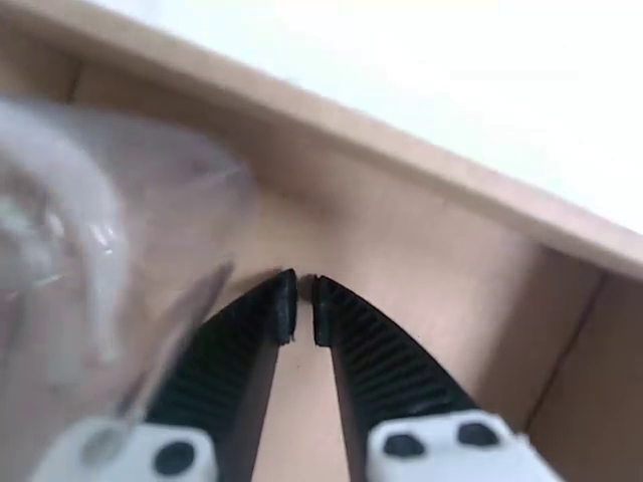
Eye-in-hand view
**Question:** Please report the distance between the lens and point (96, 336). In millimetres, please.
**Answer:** 137 millimetres

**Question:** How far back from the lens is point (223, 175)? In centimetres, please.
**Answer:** 14.0 centimetres

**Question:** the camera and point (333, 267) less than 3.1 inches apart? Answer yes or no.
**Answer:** No

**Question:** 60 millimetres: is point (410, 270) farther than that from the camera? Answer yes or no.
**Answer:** Yes

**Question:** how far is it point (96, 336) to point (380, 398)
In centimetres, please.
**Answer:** 9.4 centimetres

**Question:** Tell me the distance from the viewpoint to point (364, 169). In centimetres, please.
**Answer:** 14.8 centimetres

